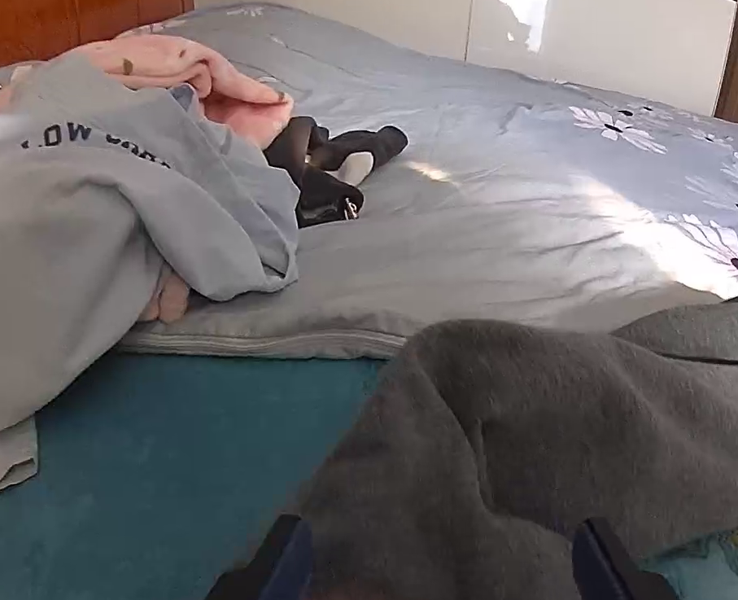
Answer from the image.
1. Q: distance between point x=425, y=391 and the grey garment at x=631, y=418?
3.4 inches or so.
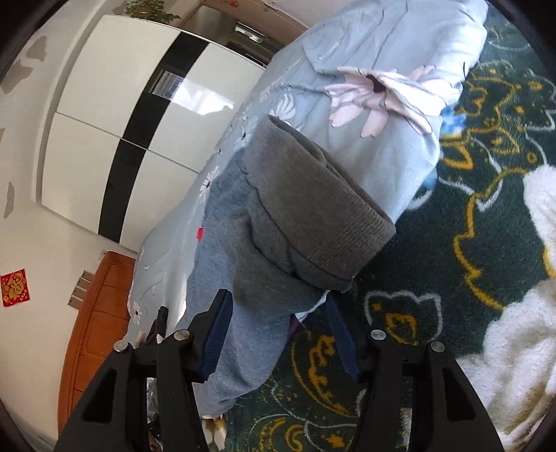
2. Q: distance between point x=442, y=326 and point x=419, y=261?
1.5 inches or so.
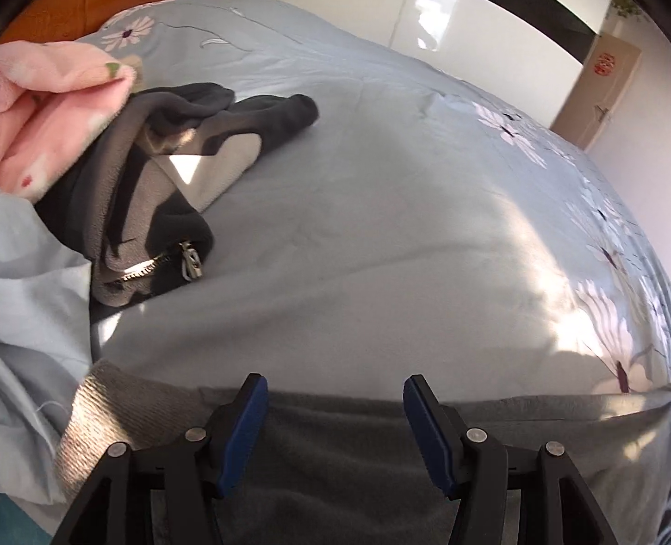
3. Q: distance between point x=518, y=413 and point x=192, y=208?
9.4 inches or so.
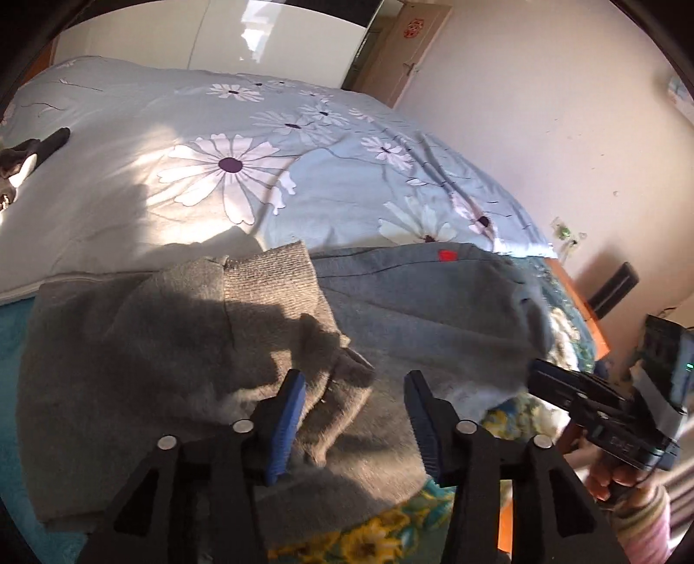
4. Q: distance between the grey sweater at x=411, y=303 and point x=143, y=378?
8.1 inches or so.
